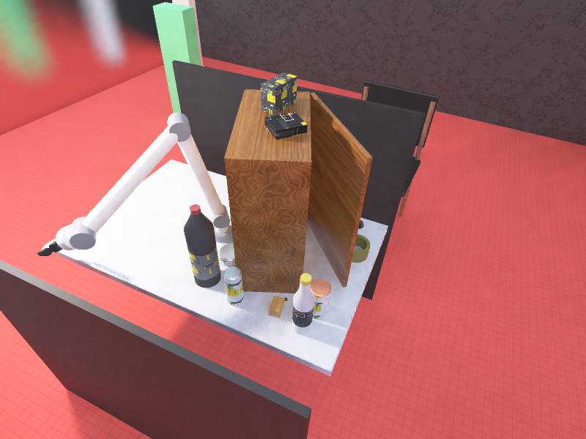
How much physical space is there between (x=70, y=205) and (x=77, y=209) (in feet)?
0.228

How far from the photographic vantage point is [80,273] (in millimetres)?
2109

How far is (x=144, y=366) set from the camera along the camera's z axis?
946mm

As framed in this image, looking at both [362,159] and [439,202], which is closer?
[362,159]

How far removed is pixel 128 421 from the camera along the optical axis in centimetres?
147.8

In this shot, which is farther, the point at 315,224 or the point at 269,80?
the point at 315,224

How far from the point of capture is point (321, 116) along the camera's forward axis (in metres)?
1.143

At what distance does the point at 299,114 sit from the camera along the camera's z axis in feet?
3.542

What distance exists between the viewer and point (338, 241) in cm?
121.6

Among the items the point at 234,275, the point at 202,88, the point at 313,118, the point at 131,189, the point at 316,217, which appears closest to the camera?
the point at 131,189

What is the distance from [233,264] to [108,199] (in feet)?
1.530

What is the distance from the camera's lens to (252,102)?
113.1cm

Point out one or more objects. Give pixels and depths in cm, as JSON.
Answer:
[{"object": "can", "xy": [234, 285], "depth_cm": 112.4}, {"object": "bottle", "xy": [303, 306], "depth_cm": 103.1}, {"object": "block", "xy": [276, 306], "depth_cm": 115.3}, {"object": "box", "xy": [286, 125], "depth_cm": 97.2}]

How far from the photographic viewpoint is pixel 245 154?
910 millimetres

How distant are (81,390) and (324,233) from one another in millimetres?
1159

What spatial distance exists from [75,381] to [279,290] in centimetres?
91.5

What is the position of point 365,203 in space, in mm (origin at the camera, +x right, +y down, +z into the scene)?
(322, -73, 1654)

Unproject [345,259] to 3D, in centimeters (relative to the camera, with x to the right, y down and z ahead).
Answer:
(16.6, 12.6, 118.6)
